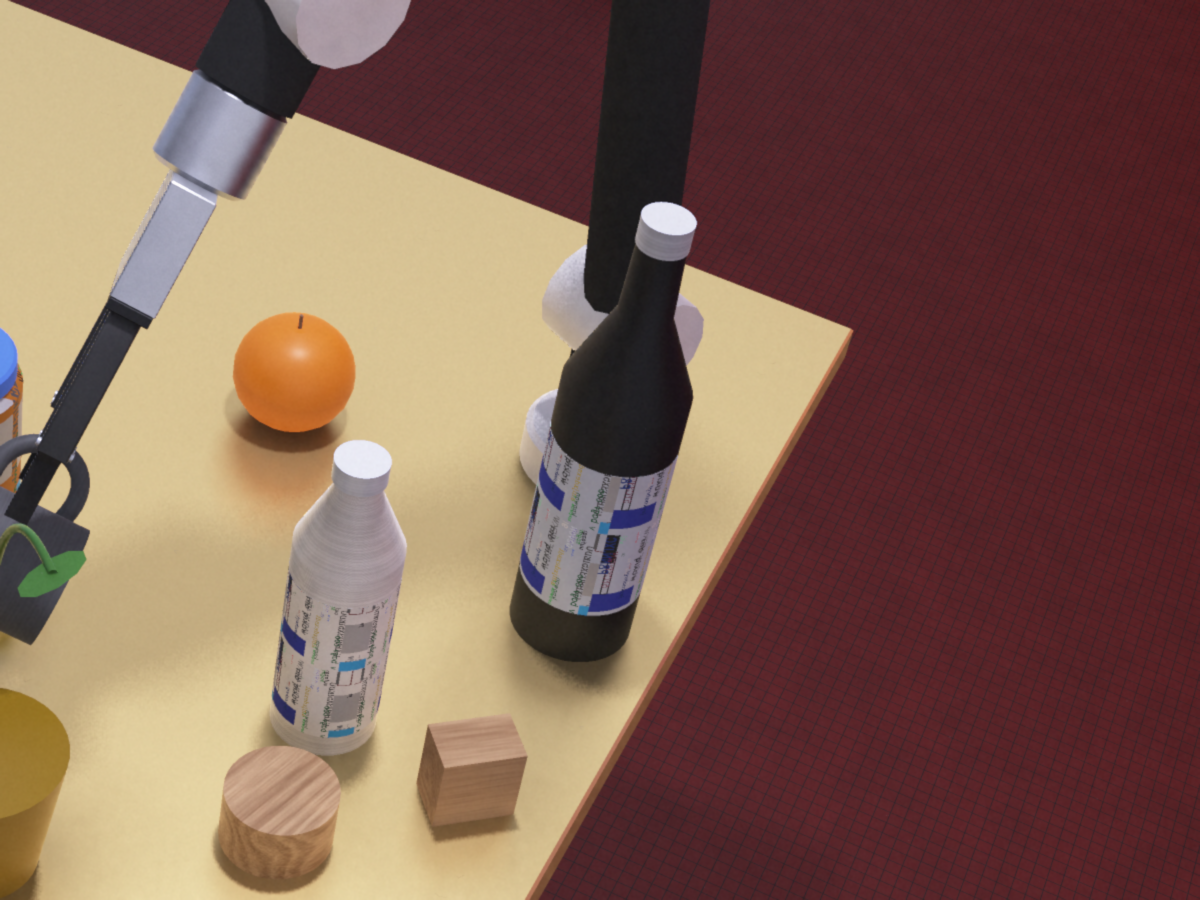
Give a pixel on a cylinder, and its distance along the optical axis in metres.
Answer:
(278, 812), 1.177 metres

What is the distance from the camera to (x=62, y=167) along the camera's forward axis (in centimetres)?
164.5

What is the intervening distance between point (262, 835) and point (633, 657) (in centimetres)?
28.9

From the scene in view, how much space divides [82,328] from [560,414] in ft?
1.358

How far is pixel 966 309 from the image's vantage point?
317.1 centimetres

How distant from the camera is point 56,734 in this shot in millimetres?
1132

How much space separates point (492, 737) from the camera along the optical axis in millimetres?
1228

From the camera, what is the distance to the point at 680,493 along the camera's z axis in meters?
1.492

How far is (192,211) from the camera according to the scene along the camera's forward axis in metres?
1.073

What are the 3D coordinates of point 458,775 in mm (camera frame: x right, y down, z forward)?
(-77, 176, 1213)

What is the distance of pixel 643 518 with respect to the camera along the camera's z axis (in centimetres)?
128.9

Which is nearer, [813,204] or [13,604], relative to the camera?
[13,604]

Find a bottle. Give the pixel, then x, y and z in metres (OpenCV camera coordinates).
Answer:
[609, 459], at (0.005, 0.005, 1.251)

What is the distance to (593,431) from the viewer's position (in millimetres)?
1243

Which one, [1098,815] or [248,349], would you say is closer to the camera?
[248,349]

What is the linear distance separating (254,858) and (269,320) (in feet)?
1.309

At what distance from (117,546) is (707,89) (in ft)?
7.495

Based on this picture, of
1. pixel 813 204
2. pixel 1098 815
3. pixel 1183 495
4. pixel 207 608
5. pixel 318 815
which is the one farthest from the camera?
pixel 813 204

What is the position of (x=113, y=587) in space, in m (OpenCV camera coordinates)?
(-0.289, 0.082, 1.330)
